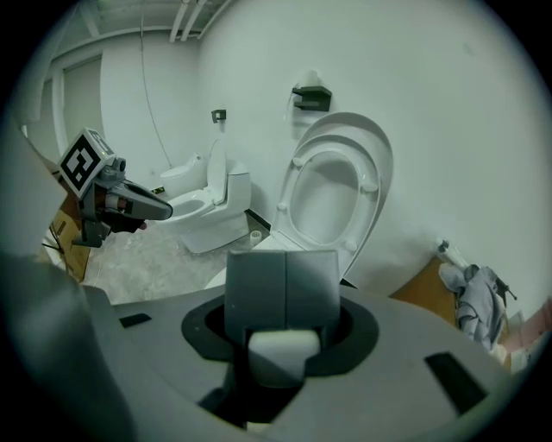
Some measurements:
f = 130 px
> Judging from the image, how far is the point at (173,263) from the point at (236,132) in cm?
About 132.9 cm.
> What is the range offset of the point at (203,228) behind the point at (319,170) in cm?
About 46.6 cm.
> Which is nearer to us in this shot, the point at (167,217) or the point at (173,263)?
The point at (167,217).
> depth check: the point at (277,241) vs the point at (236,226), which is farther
The point at (236,226).
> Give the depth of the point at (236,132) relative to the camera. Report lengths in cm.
About 112.2 cm.
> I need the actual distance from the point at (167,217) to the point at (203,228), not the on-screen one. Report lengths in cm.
About 83.7 cm.
